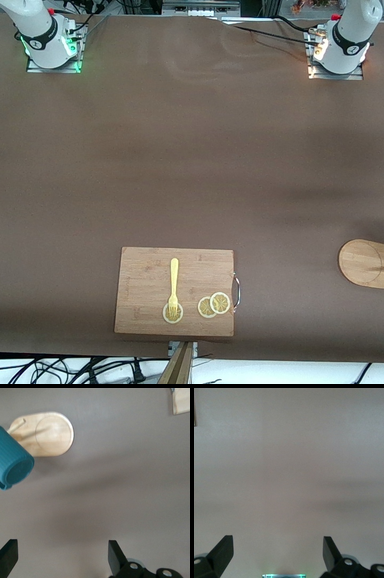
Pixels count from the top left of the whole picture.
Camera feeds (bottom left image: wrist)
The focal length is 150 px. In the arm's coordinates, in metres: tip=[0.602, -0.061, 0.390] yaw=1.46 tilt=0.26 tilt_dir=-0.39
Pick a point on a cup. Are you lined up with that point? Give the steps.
Cup: at (0, 456)
Spot straight below the gripper: (78, 465)
Offset right in the image ~ -0.122 m
Offset up in the image ~ 0.074 m
Image right, in the arm's axes = (cos(yaw), sin(yaw)) = (cos(1.46), sin(1.46)) = (0.111, 0.994)
Image up, in the arm's axes = (-sin(yaw), cos(yaw)) = (-0.994, 0.111)
Move = offset right * image right + offset up * image up = -0.122 * (0.111, 0.994) + 0.074 * (-0.994, 0.111) = (-0.087, -0.113) m
New position = tip + move = (0.602, -0.061) + (-0.087, -0.113) = (0.515, -0.174) m
Length of the move = sqrt((-0.087)**2 + (-0.113)**2) = 0.143 m
Lined up (within 0.02 m)? 0.143 >= 0.02, so no
